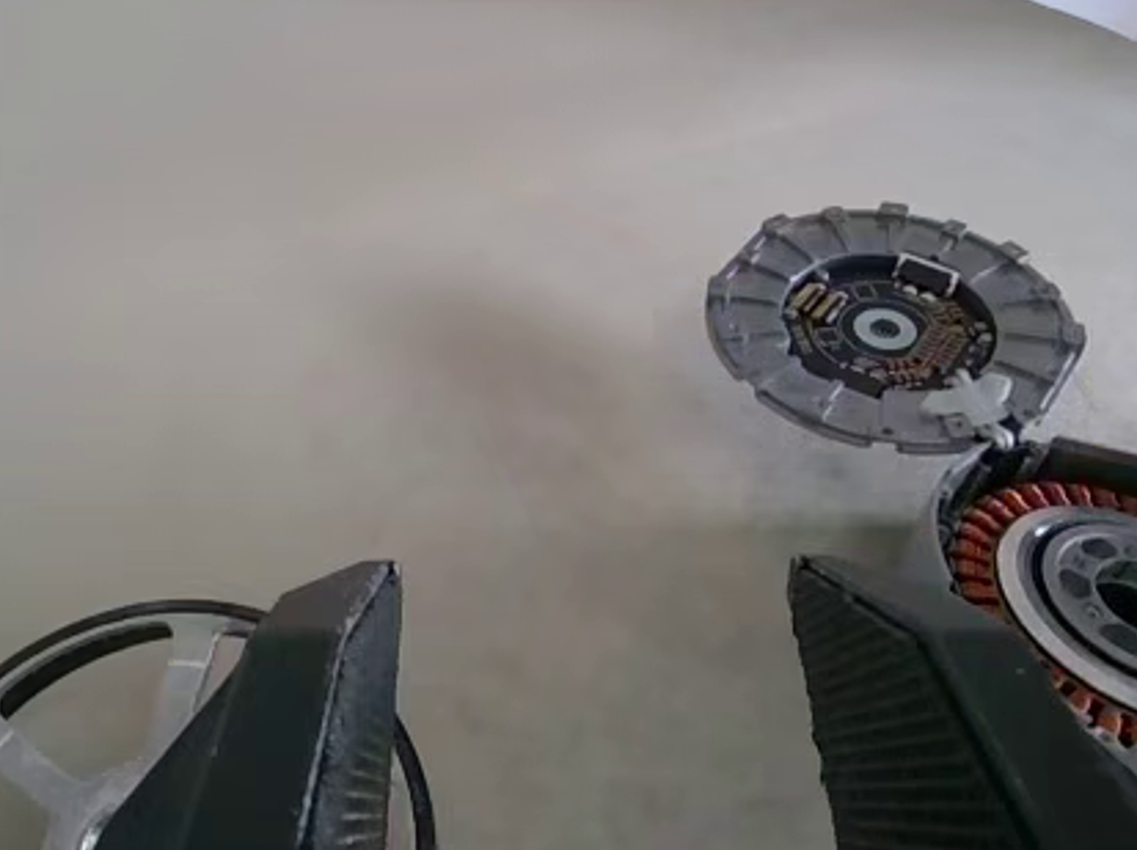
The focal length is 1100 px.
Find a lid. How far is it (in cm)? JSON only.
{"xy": [882, 325], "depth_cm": 27.4}
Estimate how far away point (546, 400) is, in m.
0.277
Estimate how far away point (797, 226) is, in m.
0.296
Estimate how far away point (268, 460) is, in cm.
24.9
